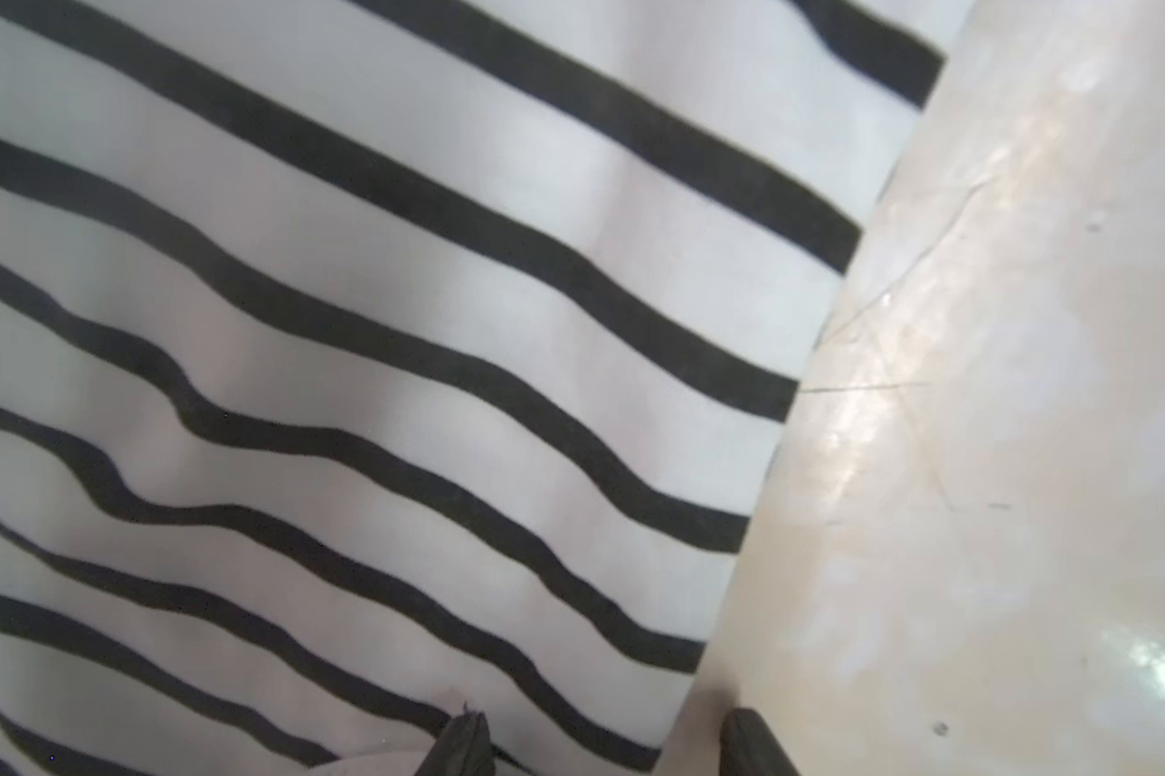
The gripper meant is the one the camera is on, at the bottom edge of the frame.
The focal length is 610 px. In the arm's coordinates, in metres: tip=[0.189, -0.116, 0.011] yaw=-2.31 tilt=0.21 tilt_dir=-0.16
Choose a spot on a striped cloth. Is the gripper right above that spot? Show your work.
Striped cloth: pixel (290, 241)
Where the gripper would land: (591, 750)
Offset right in the image ≈ -0.038 m
Offset up in the image ≈ 0.073 m
Image right, in the arm's axes = (cos(yaw), sin(yaw)) = (cos(-2.31), sin(-2.31)) = (-0.674, -0.739)
Image up, in the arm's axes = (-sin(yaw), cos(yaw)) = (0.739, -0.674)
Move = offset right * image right + offset up * image up = -0.038 * (-0.674, -0.739) + 0.073 * (0.739, -0.674) = (0.080, -0.021) m
Target = tip + move = (0.189, -0.116) + (0.080, -0.021) = (0.269, -0.137) m
Length of the move = sqrt(0.080^2 + (-0.021)^2) = 0.083 m
Lined up (within 0.02 m)? 0.083 >= 0.02, so no
